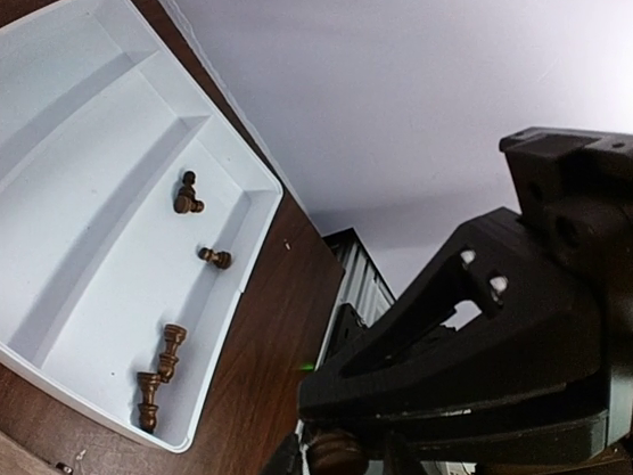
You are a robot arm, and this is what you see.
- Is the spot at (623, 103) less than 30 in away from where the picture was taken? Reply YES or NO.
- YES.
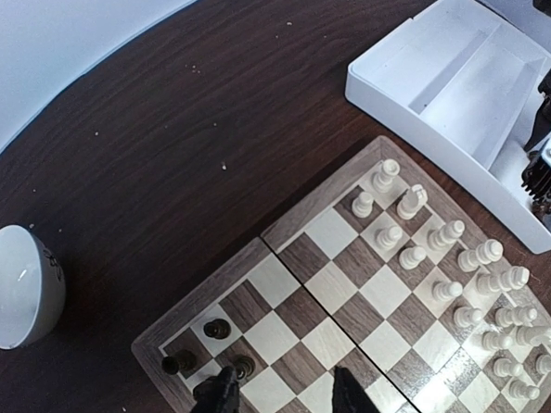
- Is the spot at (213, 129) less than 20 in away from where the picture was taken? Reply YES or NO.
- YES.
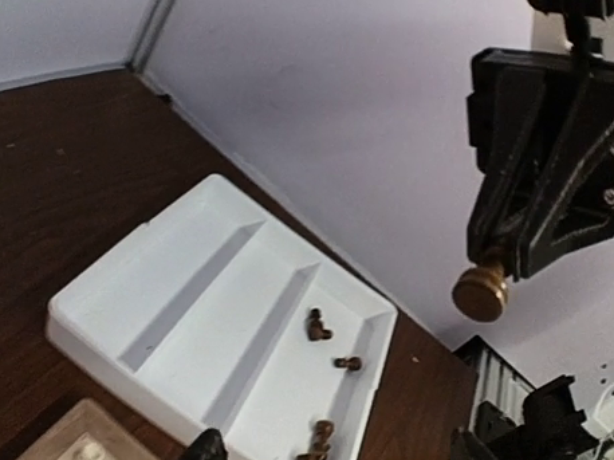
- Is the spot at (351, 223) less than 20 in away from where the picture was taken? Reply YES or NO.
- NO.
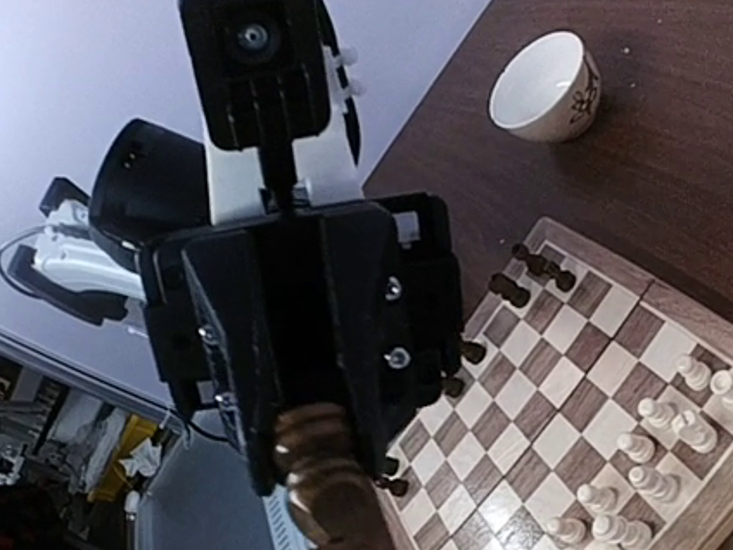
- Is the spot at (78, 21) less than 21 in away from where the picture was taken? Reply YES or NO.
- NO.
